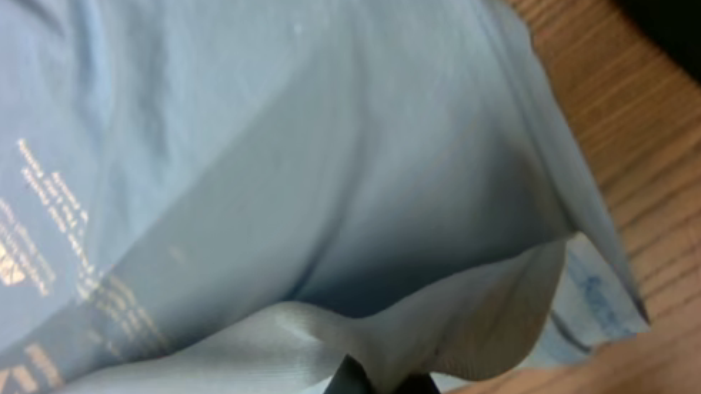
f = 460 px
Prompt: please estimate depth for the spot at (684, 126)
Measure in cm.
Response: 16.5 cm

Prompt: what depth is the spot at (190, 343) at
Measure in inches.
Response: 10.3 in

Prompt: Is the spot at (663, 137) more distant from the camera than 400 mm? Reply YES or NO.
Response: NO

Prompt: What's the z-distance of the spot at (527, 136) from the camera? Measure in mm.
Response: 182 mm

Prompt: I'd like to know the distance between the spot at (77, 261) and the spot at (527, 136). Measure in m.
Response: 0.246 m

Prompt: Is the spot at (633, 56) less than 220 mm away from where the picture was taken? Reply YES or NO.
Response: YES

